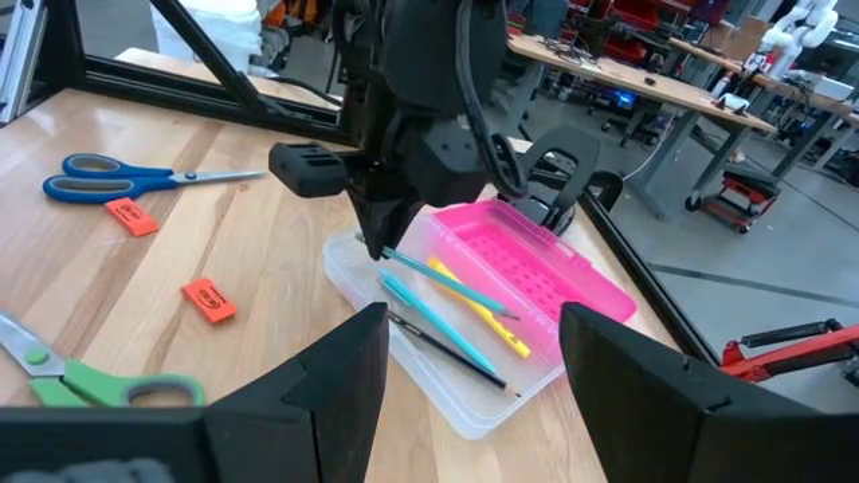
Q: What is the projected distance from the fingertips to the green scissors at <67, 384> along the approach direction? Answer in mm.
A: Around 116 mm.
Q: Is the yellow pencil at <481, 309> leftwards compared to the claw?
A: Nope.
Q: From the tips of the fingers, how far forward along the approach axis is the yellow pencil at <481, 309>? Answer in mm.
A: Around 264 mm.
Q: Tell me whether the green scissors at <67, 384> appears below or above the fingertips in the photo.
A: Below.
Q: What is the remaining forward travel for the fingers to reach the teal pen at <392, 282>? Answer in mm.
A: Around 273 mm.
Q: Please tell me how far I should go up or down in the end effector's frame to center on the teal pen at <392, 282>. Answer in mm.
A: 121 mm down.
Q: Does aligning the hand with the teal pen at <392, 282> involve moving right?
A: Nope.
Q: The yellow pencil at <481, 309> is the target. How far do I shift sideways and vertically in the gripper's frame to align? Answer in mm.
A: 35 mm to the right, 145 mm down.
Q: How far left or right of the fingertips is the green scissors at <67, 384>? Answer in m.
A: 0.230 m to the left.
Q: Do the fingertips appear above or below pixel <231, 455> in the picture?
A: Above.
